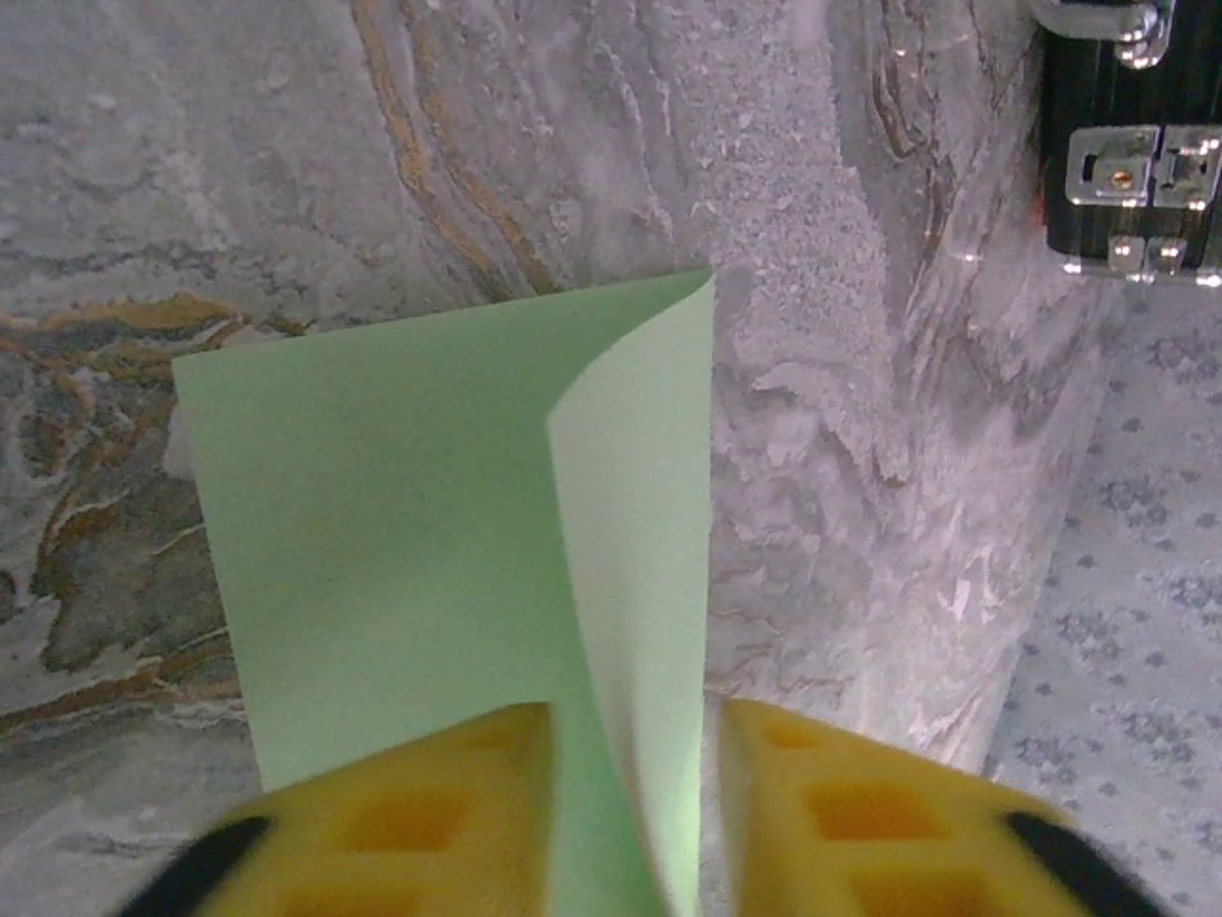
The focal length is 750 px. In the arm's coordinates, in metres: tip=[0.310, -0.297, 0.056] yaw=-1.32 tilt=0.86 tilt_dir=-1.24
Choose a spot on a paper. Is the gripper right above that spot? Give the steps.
Paper: pixel (392, 472)
Spot straight below the gripper: (473, 643)
Offset right in the picture ≈ -0.008 m
Offset up in the picture ≈ 0.030 m
Picture right, in the arm's axes = (cos(yaw), sin(yaw)) = (cos(-1.32), sin(-1.32)) = (0.248, -0.969)
Picture up, in the arm's axes = (-sin(yaw), cos(yaw)) = (0.969, 0.248)
Move = offset right * picture right + offset up * picture up = -0.008 * (0.248, -0.969) + 0.030 * (0.969, 0.248) = (0.027, 0.015) m
Goal = tip + move = (0.310, -0.297) + (0.027, 0.015) = (0.337, -0.282) m
Distance to move = sqrt(0.027^2 + 0.015^2) = 0.031 m
Lined up (within 0.02 m)? 0.031 >= 0.02, so no
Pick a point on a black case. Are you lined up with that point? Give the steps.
Black case: pixel (1131, 132)
Spot straight below the gripper: (473, 643)
Offset right in the picture ≈ 0.236 m
Offset up in the picture ≈ 0.075 m
Picture right, in the arm's axes = (cos(yaw), sin(yaw)) = (cos(-1.32), sin(-1.32)) = (0.248, -0.969)
Picture up, in the arm's axes = (-sin(yaw), cos(yaw)) = (0.969, 0.248)
Move = offset right * picture right + offset up * picture up = 0.236 * (0.248, -0.969) + 0.075 * (0.969, 0.248) = (0.131, -0.210) m
Goal = tip + move = (0.310, -0.297) + (0.131, -0.210) = (0.441, -0.507) m
Distance to move = sqrt(0.131^2 + (-0.210)^2) = 0.248 m
Lined up (within 0.02 m)? 0.248 >= 0.02, so no
